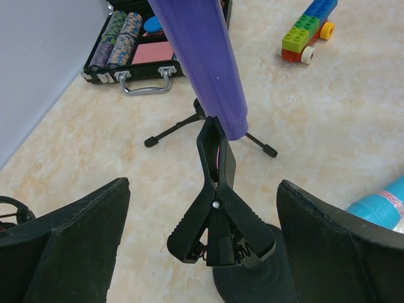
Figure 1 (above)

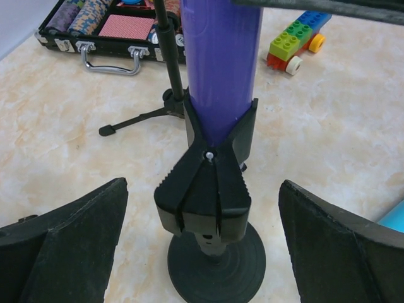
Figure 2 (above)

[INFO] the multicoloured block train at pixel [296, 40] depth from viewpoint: 402mm
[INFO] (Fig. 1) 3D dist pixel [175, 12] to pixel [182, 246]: 112mm
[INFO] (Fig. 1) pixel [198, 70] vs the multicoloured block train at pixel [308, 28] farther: the multicoloured block train at pixel [308, 28]
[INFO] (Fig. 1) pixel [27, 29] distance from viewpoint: 539mm
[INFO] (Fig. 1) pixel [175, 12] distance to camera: 130mm
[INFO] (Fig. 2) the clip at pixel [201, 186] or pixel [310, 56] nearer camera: the clip at pixel [201, 186]
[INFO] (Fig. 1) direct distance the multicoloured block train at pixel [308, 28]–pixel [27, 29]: 533mm
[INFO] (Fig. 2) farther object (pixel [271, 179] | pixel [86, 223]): pixel [271, 179]
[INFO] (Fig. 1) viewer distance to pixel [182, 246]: 131mm
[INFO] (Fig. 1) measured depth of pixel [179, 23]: 134mm
